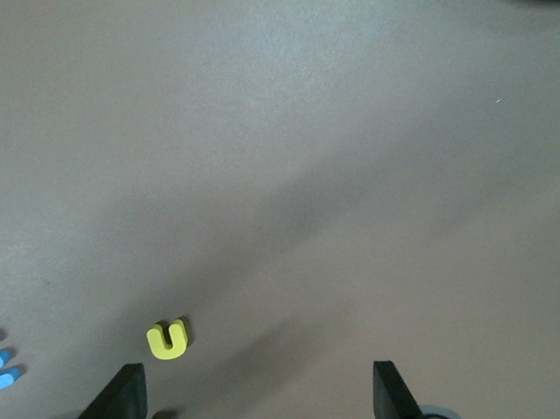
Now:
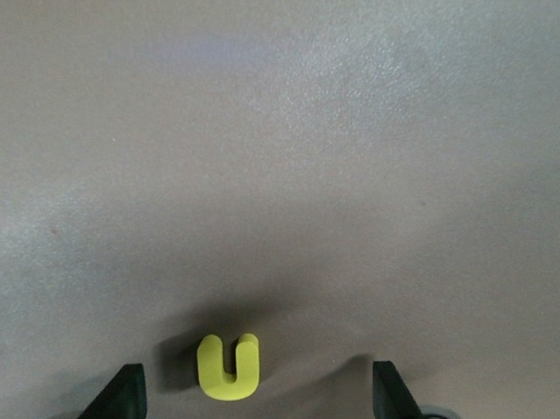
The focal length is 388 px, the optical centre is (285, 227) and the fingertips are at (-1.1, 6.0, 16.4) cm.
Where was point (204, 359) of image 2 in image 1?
[152, 339]
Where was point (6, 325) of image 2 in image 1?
[31, 341]
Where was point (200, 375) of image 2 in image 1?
[151, 348]
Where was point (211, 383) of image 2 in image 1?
[158, 351]
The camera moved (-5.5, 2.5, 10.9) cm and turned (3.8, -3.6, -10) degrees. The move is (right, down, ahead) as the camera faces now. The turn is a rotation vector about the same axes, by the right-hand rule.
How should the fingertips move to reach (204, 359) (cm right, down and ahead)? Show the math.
Match in image 1: (152, 339)
Lens distortion: small
Corrected for the turn = (152, 339) rotated by (-3.8, 3.6, 10) degrees = (157, 342)
Shift in x = 157 - 204 = -47 px
Pixels from centre = 157 - 285 = -128 px
Depth = (focal length × move right - pixels from centre × move ahead) / shift = (388 × (-5.5) - (-128) × 10.9) / (-47) = (-2134 - (-1395.2)) / (-47) = -738.8 / (-47) = 15.7 cm
Right of the camera = (x - centre x) × depth / focal length = (204 - 285) × 15.7 / 388 = -3.3 cm
Down from the camera = (y - centre y) × depth / focal length = (359 - 227) × 15.7 / 388 = 5.3 cm
Offset = (right, down, depth) - fingertips = (-3.3, 5.3, 15.7) - (-1.1, 6.0, 16.4) = (-2.2, -0.7, -0.7) cm
Would closing now pinch that exact spot? maybe
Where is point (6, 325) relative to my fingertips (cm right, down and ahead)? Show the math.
Match in image 1: (31, 341)
Lens distortion: small, but the point shifts too little to triangulate reliably
Estimated depth ≈ 15.1 cm
Right of the camera ≈ -11.0 cm
Down from the camera ≈ 3.9 cm
Offset = (right, down, depth) - fingertips = (-11.0, 3.9, 15.1) - (-1.1, 6.0, 16.4) = (-9.9, -2.1, -1.3) cm
Would closing now pinch that exact spot? no
